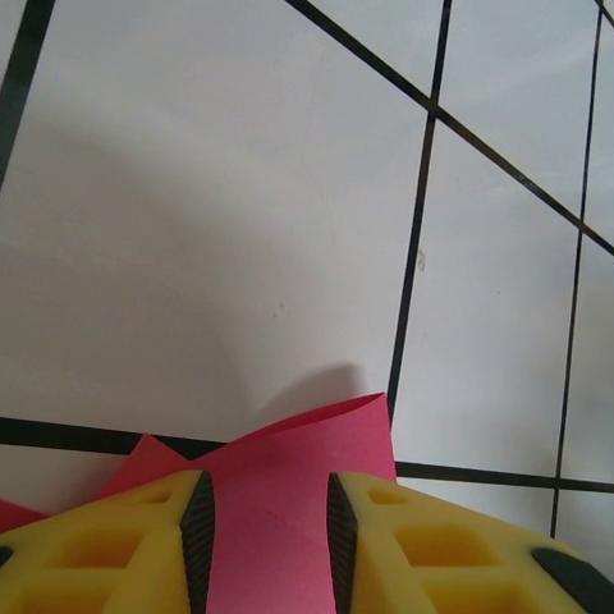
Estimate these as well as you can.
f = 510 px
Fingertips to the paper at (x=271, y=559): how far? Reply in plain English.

That's about 2.1cm.

